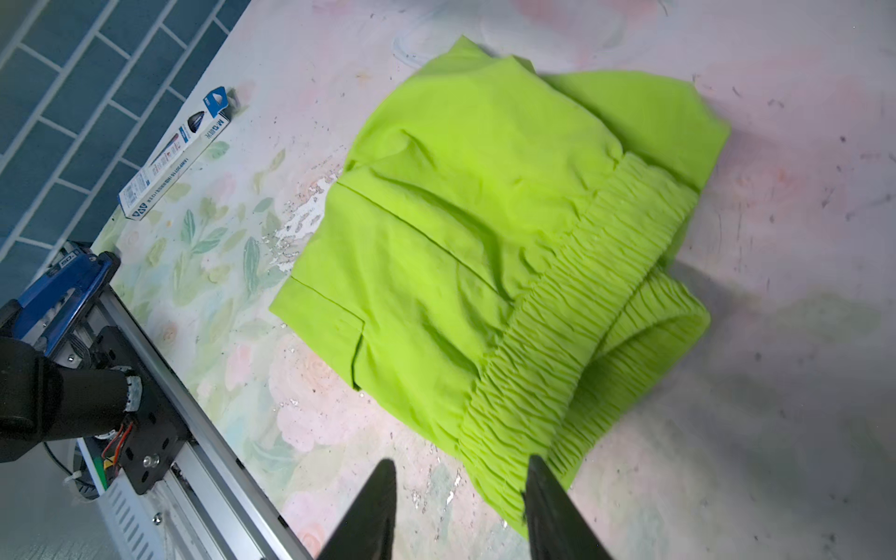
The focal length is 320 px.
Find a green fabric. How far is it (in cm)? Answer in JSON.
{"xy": [480, 292], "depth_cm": 19.8}
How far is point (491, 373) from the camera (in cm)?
17.5
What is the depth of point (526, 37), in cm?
30.4
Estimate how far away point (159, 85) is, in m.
0.48
